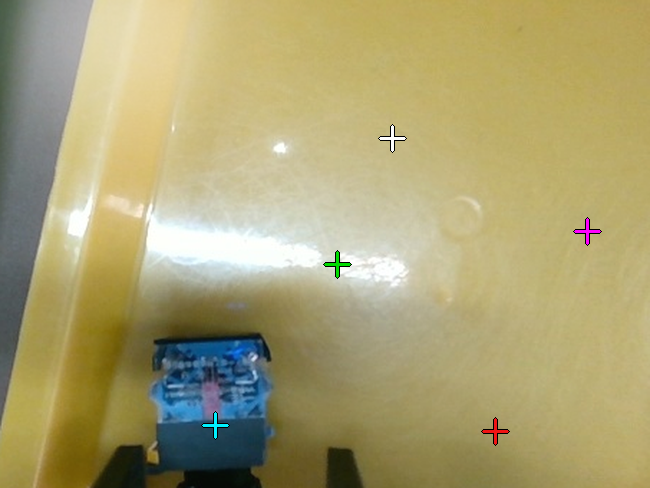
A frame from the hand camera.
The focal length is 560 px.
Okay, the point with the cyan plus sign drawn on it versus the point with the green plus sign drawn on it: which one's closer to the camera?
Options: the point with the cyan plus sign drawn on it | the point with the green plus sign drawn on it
the point with the cyan plus sign drawn on it
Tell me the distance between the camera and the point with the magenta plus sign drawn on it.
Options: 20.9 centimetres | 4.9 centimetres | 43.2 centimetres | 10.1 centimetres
20.9 centimetres
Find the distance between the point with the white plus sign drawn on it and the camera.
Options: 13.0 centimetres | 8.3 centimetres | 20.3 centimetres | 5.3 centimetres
20.3 centimetres
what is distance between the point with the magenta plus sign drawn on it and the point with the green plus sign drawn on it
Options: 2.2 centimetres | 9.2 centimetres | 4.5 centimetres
9.2 centimetres
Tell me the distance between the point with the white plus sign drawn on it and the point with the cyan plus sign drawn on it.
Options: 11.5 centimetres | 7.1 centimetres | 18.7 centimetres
11.5 centimetres
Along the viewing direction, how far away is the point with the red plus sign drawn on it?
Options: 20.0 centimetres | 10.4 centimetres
20.0 centimetres
